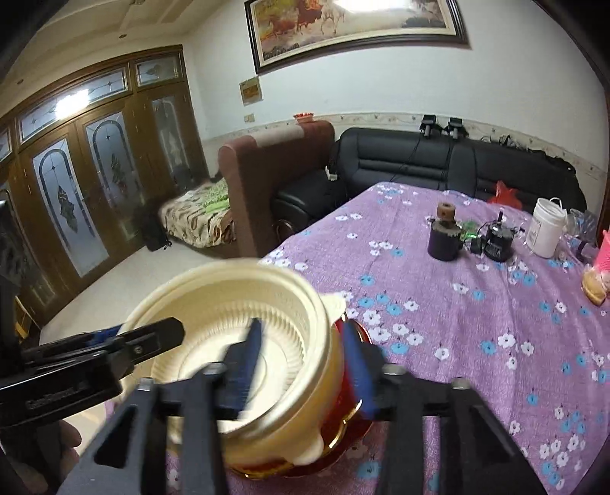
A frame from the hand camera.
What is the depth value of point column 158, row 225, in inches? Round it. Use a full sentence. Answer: Point column 158, row 225 lies at roughly 91in from the camera.
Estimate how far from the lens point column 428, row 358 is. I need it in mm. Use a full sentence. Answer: Relative to the camera, point column 428, row 358 sits at a depth of 224mm.
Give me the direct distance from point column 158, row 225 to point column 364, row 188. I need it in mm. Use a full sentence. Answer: The estimated distance from point column 364, row 188 to point column 158, row 225 is 2222mm.
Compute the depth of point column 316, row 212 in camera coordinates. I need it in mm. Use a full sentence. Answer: The distance from the camera to point column 316, row 212 is 1329mm.
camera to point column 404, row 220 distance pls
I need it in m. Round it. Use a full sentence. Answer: Relative to the camera, point column 404, row 220 sits at a depth of 0.48m.
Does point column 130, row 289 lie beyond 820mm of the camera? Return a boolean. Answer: true
